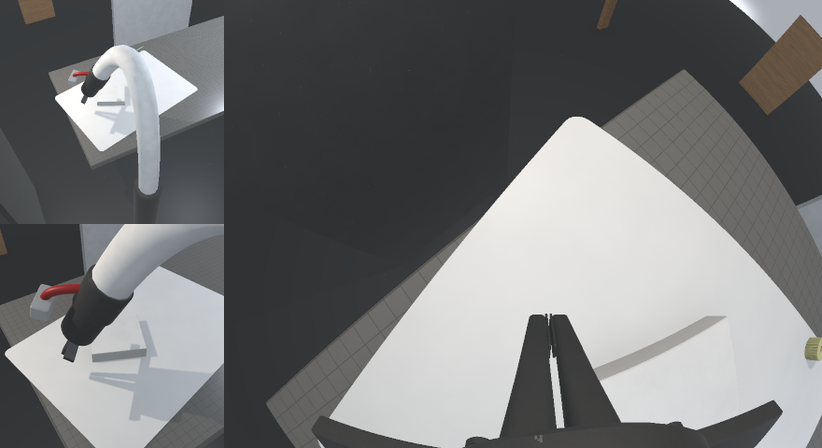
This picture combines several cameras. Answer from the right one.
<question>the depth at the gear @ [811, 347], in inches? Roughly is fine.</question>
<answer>I'd say 6 in.</answer>
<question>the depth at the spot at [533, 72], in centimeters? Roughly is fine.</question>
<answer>Roughly 138 cm.</answer>
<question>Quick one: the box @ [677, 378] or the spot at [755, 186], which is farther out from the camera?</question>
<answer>I'd go with the spot at [755, 186].</answer>
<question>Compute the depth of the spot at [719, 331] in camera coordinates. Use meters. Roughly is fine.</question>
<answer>Close to 0.15 m.</answer>
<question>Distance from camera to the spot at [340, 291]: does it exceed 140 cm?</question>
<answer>no</answer>
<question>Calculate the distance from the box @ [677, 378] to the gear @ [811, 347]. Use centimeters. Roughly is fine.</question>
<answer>Straight line: 22 cm.</answer>
